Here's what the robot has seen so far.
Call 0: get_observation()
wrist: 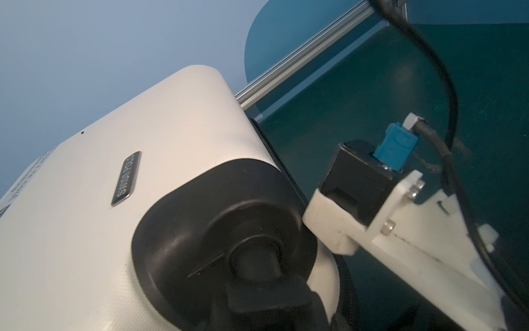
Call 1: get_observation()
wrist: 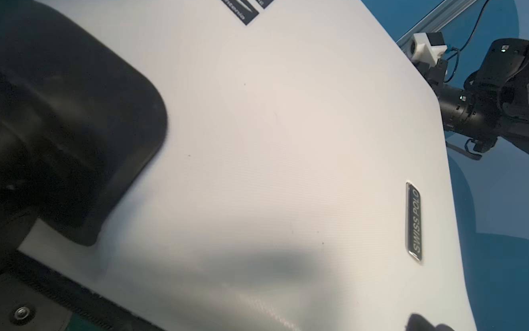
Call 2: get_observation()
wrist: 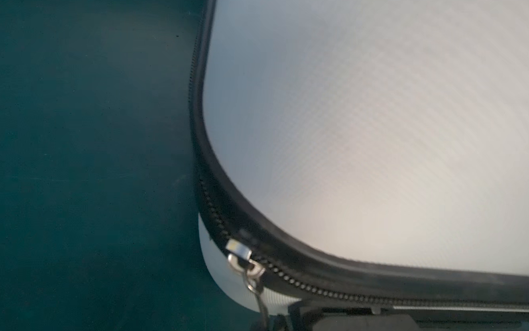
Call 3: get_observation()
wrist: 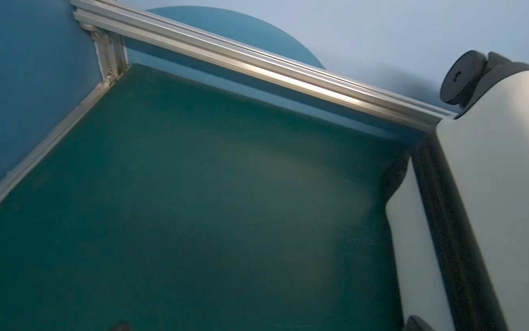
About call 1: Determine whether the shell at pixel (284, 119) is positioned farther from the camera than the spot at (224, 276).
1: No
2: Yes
2
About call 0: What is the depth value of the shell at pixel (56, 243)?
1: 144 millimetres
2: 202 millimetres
1
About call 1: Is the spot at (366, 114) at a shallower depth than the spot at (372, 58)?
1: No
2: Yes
2
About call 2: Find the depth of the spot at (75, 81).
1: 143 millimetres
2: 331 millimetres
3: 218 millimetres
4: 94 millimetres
3
